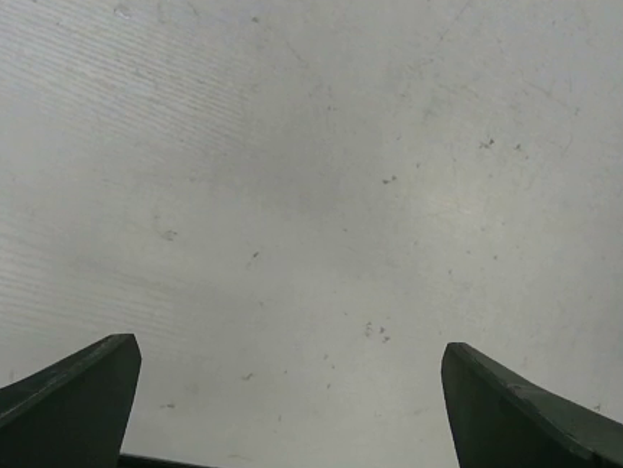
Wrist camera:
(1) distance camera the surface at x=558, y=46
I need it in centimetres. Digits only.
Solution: 40.9
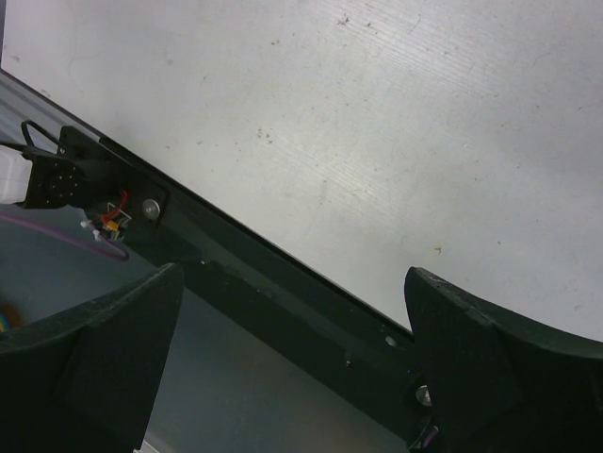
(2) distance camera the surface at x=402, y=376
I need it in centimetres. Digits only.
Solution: 47.5
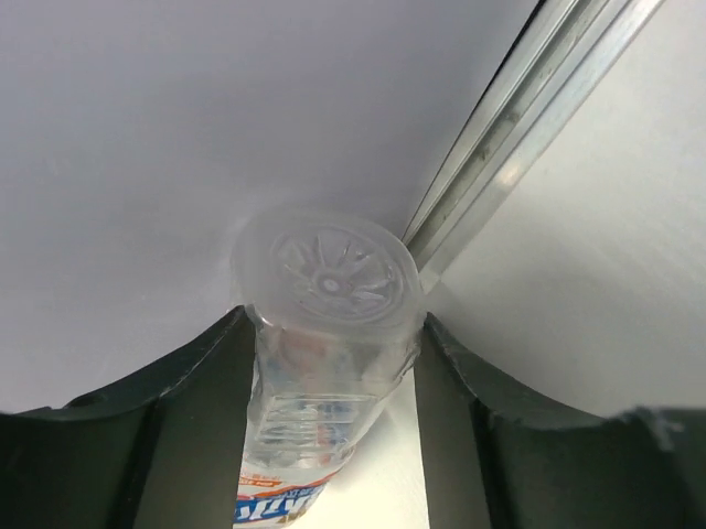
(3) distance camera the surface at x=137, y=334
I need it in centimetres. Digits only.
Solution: 15.7
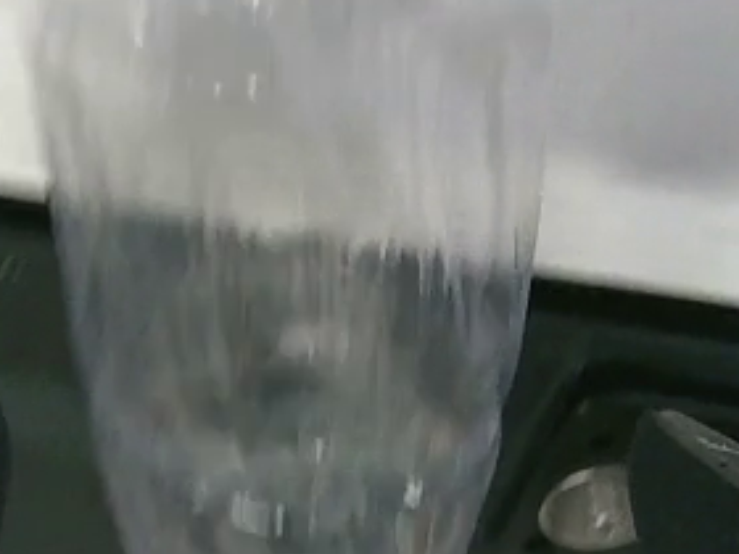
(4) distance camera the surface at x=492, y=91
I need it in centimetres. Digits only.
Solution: 17.1
